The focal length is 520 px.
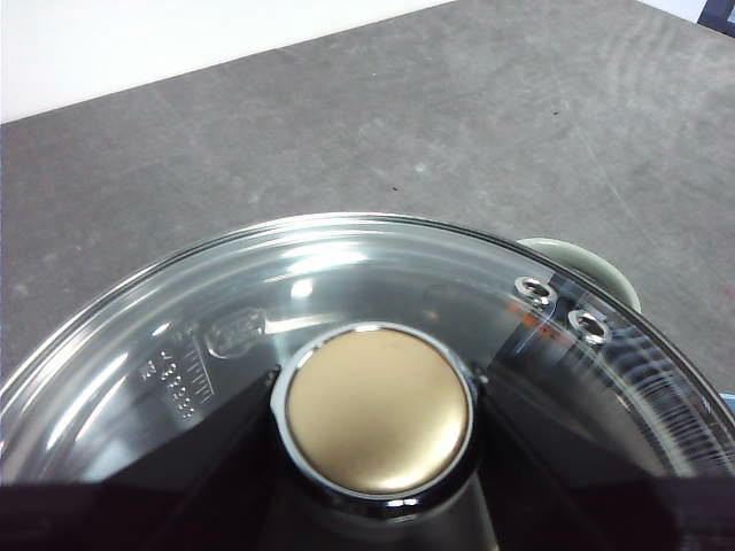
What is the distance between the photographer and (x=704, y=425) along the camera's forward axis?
5.75 inches

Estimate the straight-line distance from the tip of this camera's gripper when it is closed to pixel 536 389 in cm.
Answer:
6.5

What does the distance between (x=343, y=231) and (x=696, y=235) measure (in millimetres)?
368

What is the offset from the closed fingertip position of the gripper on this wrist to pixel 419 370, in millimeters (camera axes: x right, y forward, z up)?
(9, -26, 8)

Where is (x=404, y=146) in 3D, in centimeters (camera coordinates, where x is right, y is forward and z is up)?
(2.8, 50.8, 12.7)

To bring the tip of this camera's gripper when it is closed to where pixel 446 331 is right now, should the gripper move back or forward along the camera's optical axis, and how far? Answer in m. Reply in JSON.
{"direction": "forward", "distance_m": 0.053}

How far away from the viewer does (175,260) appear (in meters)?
0.182

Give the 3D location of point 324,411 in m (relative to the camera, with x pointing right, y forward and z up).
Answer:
(-0.010, 0.100, -0.026)

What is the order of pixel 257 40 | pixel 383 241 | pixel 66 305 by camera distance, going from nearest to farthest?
pixel 383 241
pixel 66 305
pixel 257 40

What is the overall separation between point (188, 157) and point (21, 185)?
143 mm

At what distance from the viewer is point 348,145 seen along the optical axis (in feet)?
1.661

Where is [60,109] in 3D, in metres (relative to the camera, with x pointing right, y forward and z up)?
(-0.322, 0.534, 0.170)

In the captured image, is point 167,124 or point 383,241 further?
point 167,124

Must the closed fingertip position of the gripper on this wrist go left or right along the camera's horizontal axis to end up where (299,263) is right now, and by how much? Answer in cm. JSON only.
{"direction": "left", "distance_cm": 2.8}

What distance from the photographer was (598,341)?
0.548ft

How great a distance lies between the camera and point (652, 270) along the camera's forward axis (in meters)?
0.409

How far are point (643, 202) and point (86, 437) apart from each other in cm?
45.9

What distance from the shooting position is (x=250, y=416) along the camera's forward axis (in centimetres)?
10.1

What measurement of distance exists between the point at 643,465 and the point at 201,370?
0.451 ft

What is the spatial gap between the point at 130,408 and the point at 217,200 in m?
0.307

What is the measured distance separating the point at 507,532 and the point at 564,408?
75mm

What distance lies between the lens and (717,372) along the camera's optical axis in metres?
0.348

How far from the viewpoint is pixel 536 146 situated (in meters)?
0.516

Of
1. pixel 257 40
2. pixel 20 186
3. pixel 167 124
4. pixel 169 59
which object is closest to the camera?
pixel 20 186

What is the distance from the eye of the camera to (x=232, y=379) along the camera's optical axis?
0.175 metres

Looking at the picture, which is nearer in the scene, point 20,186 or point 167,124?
point 20,186

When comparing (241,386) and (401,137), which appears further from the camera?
(401,137)
